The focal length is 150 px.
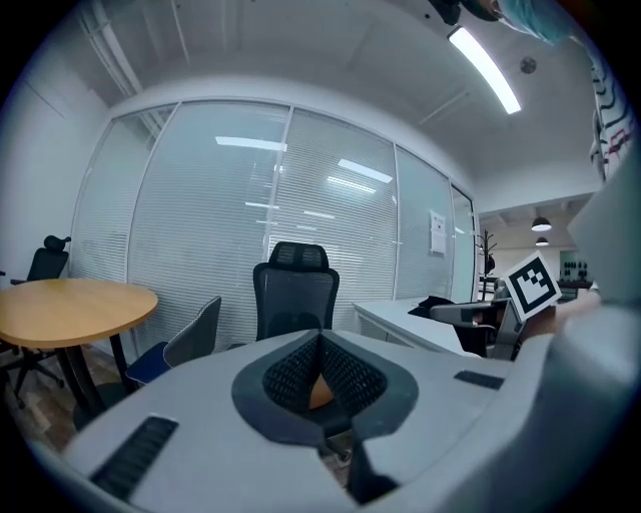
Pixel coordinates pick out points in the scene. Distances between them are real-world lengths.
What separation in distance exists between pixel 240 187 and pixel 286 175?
34.6 cm

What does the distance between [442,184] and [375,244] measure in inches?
60.99

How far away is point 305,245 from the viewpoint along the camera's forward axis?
97.0 centimetres

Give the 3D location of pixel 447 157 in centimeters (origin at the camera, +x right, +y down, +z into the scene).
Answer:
(205.1, -159.0, 176.2)

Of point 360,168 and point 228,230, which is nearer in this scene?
point 228,230

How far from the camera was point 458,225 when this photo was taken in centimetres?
170.3

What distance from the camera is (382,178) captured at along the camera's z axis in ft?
4.228

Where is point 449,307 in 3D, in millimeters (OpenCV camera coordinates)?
(193, 77, 181)

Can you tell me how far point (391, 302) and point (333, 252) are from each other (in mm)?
659

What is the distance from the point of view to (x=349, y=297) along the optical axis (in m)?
1.147

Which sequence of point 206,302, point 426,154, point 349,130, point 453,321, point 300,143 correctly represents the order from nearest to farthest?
point 453,321, point 206,302, point 300,143, point 349,130, point 426,154

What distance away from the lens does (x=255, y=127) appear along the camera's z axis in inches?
38.29

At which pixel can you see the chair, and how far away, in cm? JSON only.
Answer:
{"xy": [293, 290], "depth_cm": 89.4}

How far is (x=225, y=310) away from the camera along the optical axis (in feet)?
2.936

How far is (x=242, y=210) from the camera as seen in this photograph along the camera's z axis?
3.114 ft

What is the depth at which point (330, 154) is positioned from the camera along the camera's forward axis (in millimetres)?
1141

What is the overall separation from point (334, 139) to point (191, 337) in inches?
65.32

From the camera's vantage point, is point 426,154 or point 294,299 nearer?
point 294,299
